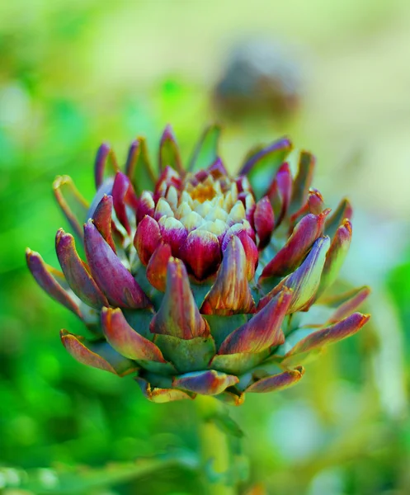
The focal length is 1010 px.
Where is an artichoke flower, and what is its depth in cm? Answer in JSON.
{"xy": [202, 269], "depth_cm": 39.3}
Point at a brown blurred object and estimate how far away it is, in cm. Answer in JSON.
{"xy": [259, 81], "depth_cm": 81.8}
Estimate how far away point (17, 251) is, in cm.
67.0
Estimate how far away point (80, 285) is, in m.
0.39
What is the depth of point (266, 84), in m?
0.82
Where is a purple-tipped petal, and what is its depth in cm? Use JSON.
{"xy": [111, 272], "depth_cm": 38.3}
